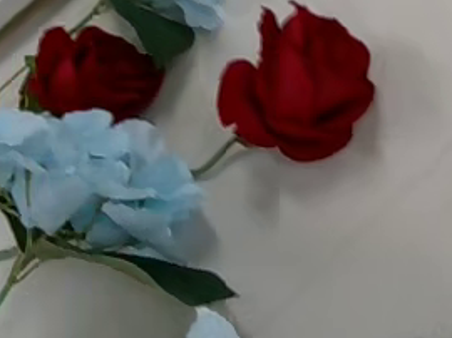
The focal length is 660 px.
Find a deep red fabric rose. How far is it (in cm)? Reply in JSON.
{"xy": [307, 87], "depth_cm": 34.9}
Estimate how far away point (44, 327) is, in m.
0.41
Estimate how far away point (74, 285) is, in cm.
41.7
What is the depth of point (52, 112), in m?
0.44
